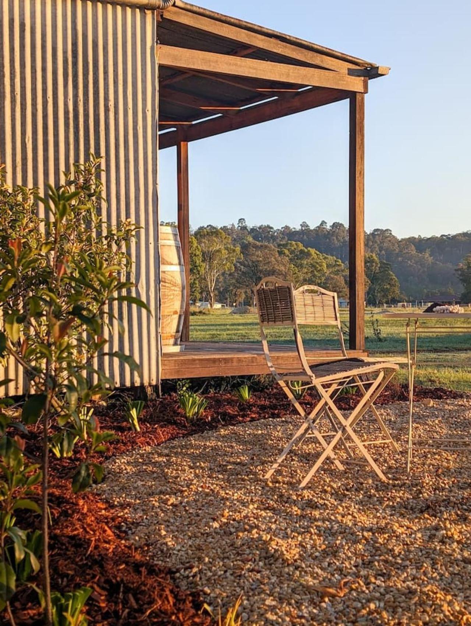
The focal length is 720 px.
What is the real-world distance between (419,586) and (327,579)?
0.32 meters

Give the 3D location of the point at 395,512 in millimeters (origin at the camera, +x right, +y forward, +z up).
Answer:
(753, 3379, -937)

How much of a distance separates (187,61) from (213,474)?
3.75m

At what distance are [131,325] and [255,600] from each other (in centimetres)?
354

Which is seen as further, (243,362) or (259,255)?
(259,255)

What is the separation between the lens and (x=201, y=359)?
20.9 ft

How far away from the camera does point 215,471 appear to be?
13.3 ft

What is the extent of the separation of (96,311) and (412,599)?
145cm

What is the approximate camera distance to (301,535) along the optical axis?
9.93 ft

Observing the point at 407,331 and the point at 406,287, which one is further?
the point at 406,287

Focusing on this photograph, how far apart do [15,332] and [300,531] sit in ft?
5.90

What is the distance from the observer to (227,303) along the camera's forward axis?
202 feet

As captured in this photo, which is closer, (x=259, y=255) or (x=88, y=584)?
(x=88, y=584)

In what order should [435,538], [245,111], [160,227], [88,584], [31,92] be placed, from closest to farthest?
[88,584]
[435,538]
[31,92]
[160,227]
[245,111]

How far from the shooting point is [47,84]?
17.9ft

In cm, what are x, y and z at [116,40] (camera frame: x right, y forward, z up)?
(-94, 568, 215)

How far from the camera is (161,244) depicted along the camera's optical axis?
21.1 ft

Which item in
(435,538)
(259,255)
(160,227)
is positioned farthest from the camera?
(259,255)

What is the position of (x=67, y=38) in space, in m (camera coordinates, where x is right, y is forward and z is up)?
(-1.28, 5.49, 2.09)

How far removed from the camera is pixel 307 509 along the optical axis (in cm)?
338

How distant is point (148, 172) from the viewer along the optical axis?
586 centimetres

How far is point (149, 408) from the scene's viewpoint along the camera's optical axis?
5.77m

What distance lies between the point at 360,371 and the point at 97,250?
1.55m
